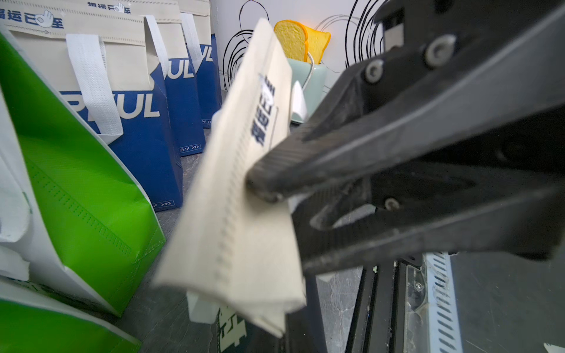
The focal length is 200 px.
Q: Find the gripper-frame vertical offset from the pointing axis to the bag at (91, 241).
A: The up/down move of the end effector in its own frame that lines it up with the bag at (91, 241) is 4.3 cm down.
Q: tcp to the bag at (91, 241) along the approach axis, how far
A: Counting only the direction the gripper points, the bag at (91, 241) is ahead of the jaw tips by 7.5 cm.
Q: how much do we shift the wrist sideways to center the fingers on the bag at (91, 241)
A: Taken left-right from the claw, the bag at (91, 241) is located 17.5 cm to the left.
